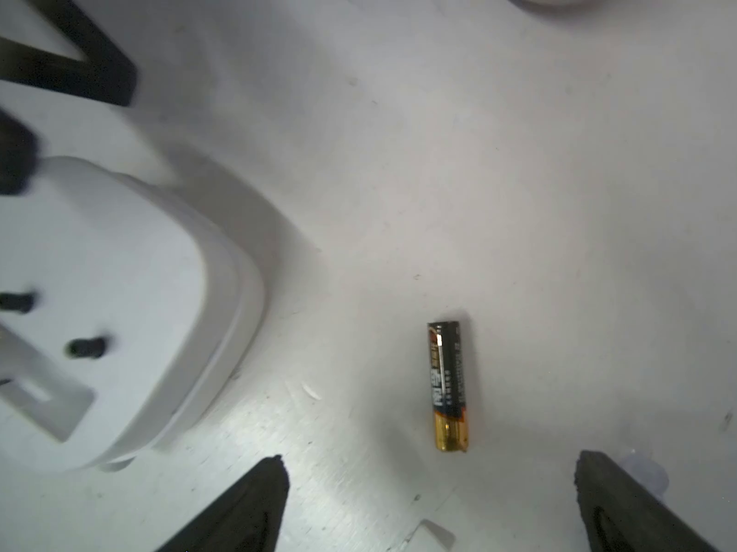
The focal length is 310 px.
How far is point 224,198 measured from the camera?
156 millimetres

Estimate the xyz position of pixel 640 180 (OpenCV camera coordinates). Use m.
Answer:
(0.130, -0.043, 0.137)

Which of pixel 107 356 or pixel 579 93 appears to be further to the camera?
pixel 579 93

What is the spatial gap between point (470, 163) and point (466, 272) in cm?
5.0

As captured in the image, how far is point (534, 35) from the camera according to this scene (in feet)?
0.501

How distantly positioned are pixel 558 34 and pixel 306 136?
13.7 cm

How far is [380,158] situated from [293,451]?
5.14 inches

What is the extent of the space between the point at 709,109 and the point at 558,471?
178mm

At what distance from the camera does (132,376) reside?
0.111 meters

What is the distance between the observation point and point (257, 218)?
0.153m

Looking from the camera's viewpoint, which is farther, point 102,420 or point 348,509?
point 348,509

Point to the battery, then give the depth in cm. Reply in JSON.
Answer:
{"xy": [448, 384], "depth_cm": 12.5}

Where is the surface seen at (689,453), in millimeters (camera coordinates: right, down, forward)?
(136, 70, 116)

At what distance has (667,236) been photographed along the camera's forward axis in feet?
0.430

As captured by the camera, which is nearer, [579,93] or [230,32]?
[579,93]

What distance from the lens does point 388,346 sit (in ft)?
0.453

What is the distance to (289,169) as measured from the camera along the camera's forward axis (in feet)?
0.509

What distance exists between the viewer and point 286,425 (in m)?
0.139
